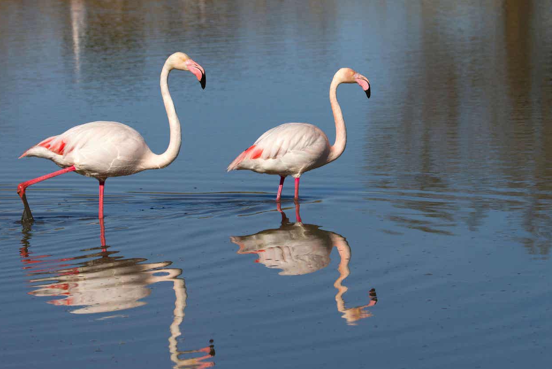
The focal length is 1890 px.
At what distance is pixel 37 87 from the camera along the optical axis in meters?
33.6

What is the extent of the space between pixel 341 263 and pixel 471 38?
29013 millimetres

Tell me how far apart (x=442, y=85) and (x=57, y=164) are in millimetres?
15050

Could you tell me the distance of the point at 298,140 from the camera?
18.2 m

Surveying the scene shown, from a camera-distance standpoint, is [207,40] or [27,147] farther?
[207,40]

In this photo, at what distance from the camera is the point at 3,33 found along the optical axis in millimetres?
49539

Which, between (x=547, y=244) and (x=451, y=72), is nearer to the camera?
(x=547, y=244)

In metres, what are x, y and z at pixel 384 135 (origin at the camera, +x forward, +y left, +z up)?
(24.24, -1.39, 0.63)

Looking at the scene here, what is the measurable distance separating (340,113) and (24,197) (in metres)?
4.04

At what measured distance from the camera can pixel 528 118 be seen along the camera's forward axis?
25.9 meters

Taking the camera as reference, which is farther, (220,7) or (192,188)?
(220,7)

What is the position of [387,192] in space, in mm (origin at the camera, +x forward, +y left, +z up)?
(18722, -1109, -77)

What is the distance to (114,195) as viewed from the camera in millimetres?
19151

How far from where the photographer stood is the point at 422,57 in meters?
37.8

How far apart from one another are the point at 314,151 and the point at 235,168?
0.78 m

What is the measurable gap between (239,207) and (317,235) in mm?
2199

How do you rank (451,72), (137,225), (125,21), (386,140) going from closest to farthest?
(137,225), (386,140), (451,72), (125,21)

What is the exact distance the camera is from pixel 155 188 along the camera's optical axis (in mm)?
19590

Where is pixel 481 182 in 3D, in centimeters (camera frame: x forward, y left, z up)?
(1901, -207, 2)

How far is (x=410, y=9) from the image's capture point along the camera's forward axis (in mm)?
55917

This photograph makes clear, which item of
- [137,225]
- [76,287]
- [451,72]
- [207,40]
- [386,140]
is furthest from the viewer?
[207,40]

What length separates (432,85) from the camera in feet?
104

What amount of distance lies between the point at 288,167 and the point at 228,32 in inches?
1181
